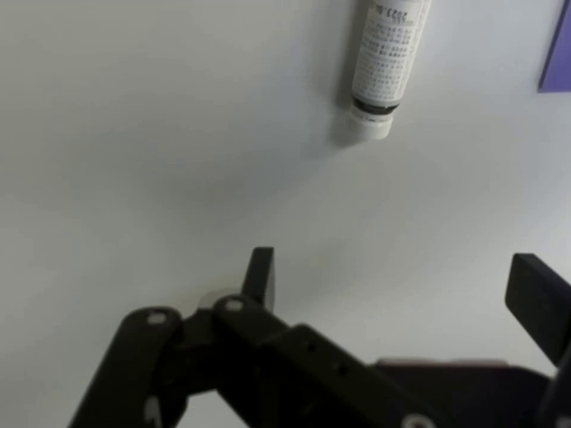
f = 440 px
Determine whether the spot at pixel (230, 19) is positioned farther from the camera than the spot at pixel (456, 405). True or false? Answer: true
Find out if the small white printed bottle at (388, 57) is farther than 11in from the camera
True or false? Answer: false
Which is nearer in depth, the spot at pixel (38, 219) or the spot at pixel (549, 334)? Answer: the spot at pixel (549, 334)
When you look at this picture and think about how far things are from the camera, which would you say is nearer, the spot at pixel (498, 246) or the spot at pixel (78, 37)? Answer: the spot at pixel (78, 37)
